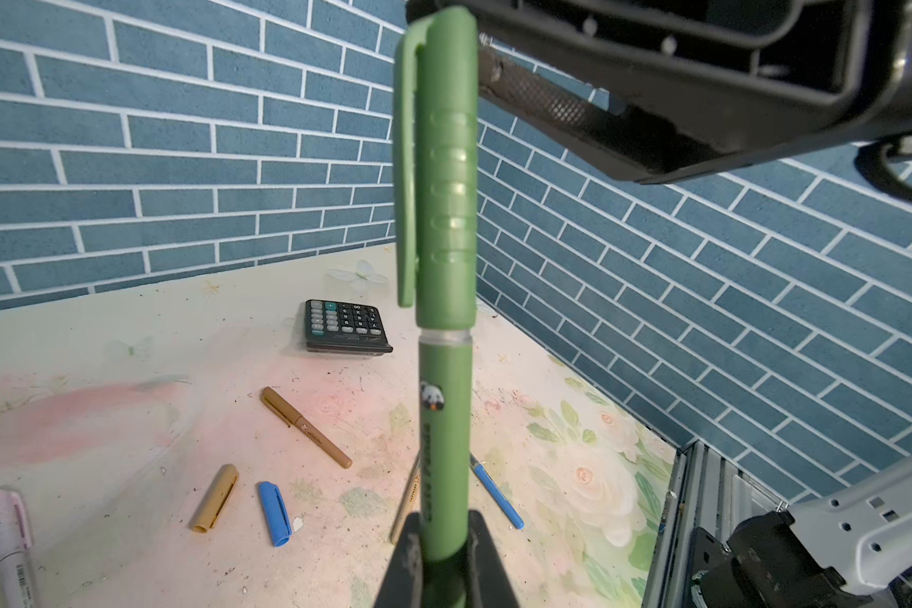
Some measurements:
where is the black calculator relative to the camera? answer as x, y, z in mm, using x right, y down, z forward. (-146, 7, 535)
